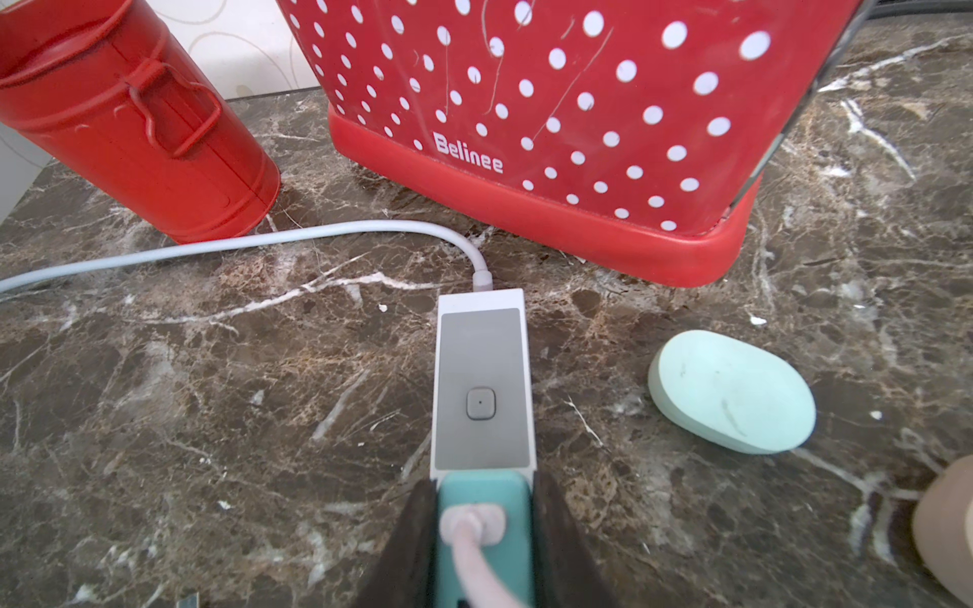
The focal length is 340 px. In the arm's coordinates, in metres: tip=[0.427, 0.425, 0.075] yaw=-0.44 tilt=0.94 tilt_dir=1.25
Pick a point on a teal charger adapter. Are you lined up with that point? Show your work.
Teal charger adapter: at (482, 505)
Going straight down, the gripper lands at: (487, 496)
Offset right in the image ≈ 0.002 m
Offset up in the image ≈ -0.001 m
Image right, in the arm's axes = (cos(yaw), sin(yaw)) = (cos(-0.44), sin(-0.44)) = (0.905, -0.426)
Image up, in the arm's axes = (-sin(yaw), cos(yaw)) = (0.426, 0.905)
Move = offset right × image right + offset up × image up = 0.002 × (0.905, -0.426) + (-0.001) × (0.426, 0.905) = (0.001, -0.002) m
Target = tip + move = (0.427, 0.425) + (0.001, -0.002) = (0.428, 0.423) m
Length of the move = √(0.001² + (-0.002)²) = 0.002 m
Lined up (within 0.02 m)? 0.002 < 0.02, so yes
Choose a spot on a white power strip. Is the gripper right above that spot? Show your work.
White power strip: at (480, 368)
Going straight down, the gripper lands at: (487, 496)
Offset right in the image ≈ -0.010 m
Offset up in the image ≈ 0.046 m
Image right, in the arm's axes = (cos(yaw), sin(yaw)) = (cos(-0.44), sin(-0.44)) = (0.905, -0.426)
Image up, in the arm's axes = (-sin(yaw), cos(yaw)) = (0.426, 0.905)
Move = offset right × image right + offset up × image up = -0.010 × (0.905, -0.426) + 0.046 × (0.426, 0.905) = (0.011, 0.046) m
Target = tip + move = (0.427, 0.425) + (0.011, 0.046) = (0.438, 0.471) m
Length of the move = √(0.011² + 0.046²) = 0.047 m
Lined up (within 0.02 m)? 0.047 ≥ 0.02, so no
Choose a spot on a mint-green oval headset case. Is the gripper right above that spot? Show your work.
Mint-green oval headset case: at (731, 391)
Going straight down, the gripper lands at: (487, 496)
Offset right in the image ≈ 0.094 m
Offset up in the image ≈ 0.035 m
Image right, in the arm's axes = (cos(yaw), sin(yaw)) = (cos(-0.44), sin(-0.44)) = (0.905, -0.426)
Image up, in the arm's axes = (-sin(yaw), cos(yaw)) = (0.426, 0.905)
Move = offset right × image right + offset up × image up = 0.094 × (0.905, -0.426) + 0.035 × (0.426, 0.905) = (0.100, -0.008) m
Target = tip + move = (0.427, 0.425) + (0.100, -0.008) = (0.527, 0.417) m
Length of the move = √(0.100² + (-0.008)²) = 0.100 m
Lined up (within 0.02 m)? 0.100 ≥ 0.02, so no
